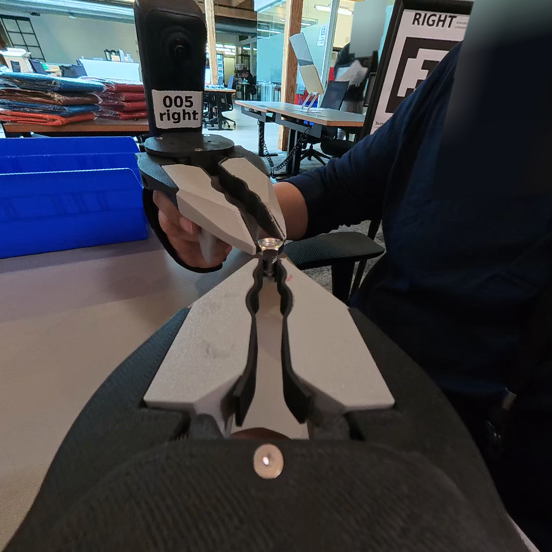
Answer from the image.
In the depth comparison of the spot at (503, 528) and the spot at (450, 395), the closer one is the spot at (503, 528).
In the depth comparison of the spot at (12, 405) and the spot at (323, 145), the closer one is the spot at (12, 405).
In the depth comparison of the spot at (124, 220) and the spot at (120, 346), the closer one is the spot at (120, 346).
